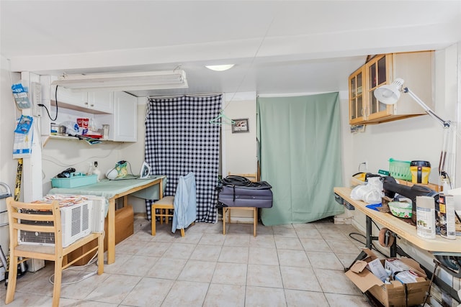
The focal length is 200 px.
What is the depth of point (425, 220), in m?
1.081
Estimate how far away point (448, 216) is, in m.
1.073
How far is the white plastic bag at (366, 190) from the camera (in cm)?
169.4
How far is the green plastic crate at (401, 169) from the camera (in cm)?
181.4
